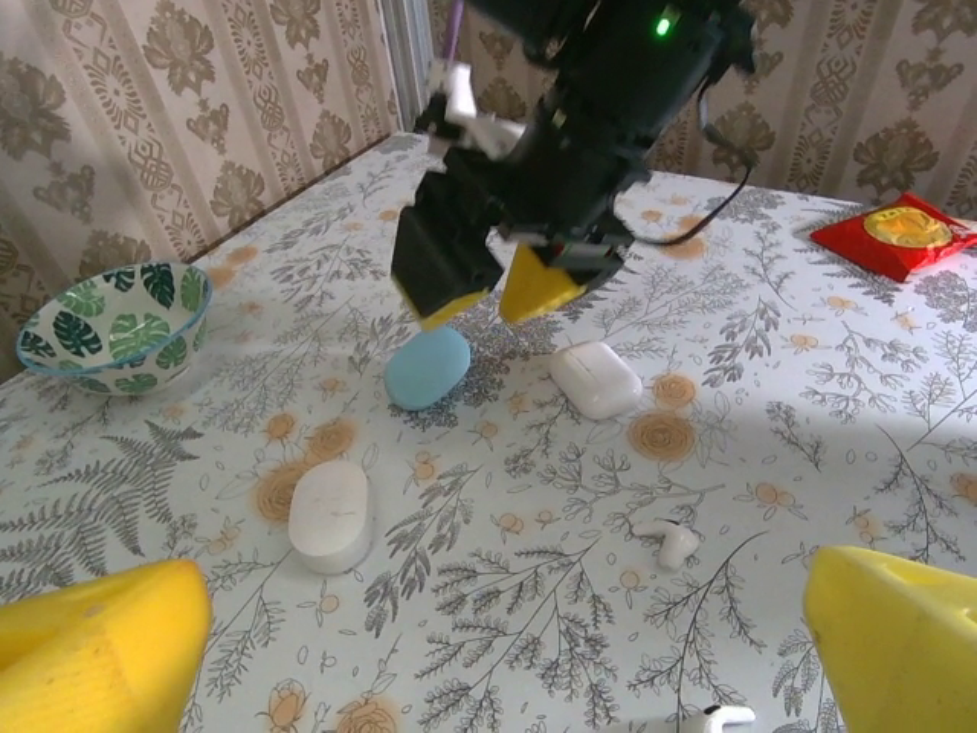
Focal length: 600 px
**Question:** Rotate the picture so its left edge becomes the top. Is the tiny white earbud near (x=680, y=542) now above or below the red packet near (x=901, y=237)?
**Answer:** above

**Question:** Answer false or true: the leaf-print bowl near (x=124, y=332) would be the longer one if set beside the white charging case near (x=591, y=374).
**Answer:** true

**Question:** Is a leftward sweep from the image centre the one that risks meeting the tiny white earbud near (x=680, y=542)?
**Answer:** no

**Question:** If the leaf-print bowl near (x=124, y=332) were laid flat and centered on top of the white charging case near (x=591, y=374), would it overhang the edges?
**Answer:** yes

